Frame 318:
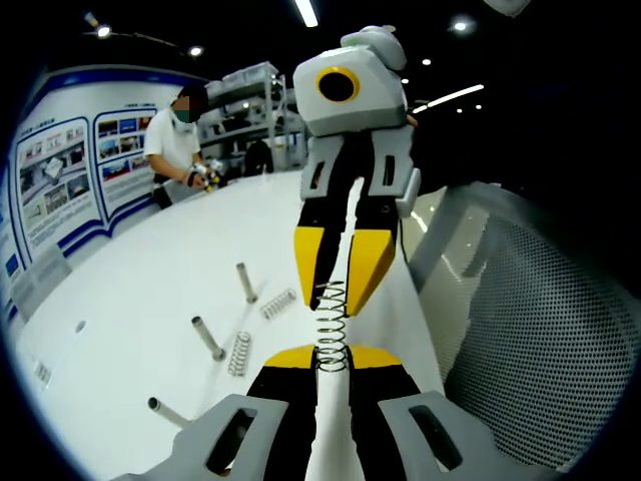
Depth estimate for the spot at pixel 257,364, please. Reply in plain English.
18.5 cm or so.
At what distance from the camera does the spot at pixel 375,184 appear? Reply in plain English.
The depth is 12.2 cm.
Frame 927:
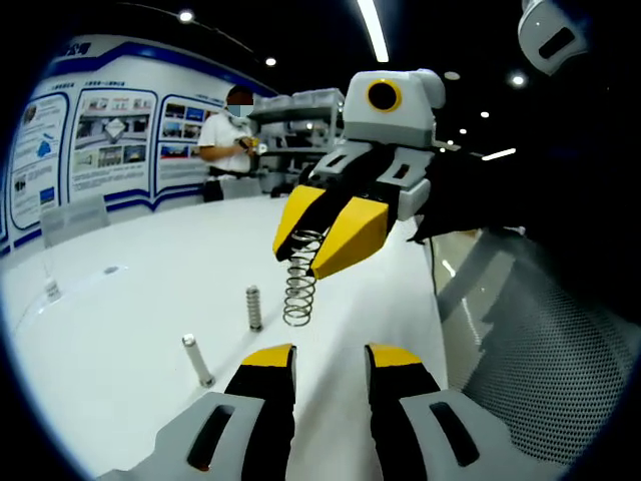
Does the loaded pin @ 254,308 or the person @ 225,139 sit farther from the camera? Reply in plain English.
The person is farther.
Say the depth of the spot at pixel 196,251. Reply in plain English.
Roughly 43.5 cm.
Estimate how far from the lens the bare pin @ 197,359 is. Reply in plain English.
About 13.1 cm from the camera.
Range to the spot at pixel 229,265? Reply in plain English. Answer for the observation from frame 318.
Roughly 36.7 cm.
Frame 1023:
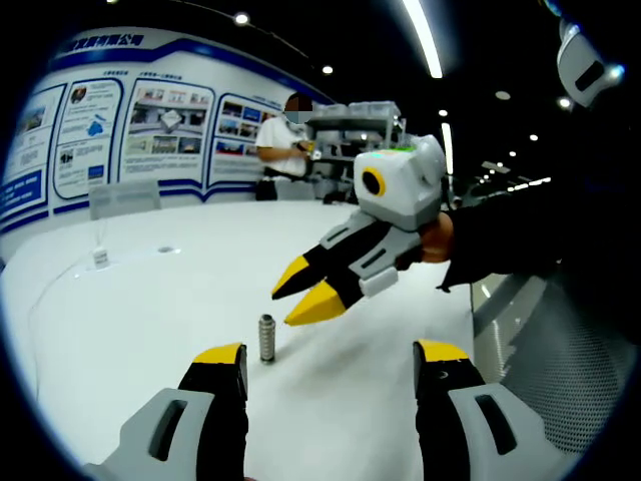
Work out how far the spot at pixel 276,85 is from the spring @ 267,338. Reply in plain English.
Straight line: 310.4 cm.
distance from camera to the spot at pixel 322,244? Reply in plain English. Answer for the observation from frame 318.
I'd estimate 12.3 cm.
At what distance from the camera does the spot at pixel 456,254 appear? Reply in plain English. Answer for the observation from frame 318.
Somewhere near 24.6 cm.
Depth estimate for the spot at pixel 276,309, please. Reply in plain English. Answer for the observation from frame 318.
Somewhere near 25.7 cm.
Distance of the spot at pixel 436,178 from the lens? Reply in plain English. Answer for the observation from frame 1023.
That's 15.2 cm.
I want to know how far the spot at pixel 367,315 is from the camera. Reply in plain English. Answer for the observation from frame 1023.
Around 30.0 cm.
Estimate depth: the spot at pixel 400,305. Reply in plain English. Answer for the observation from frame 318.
Somewhere near 24.9 cm.
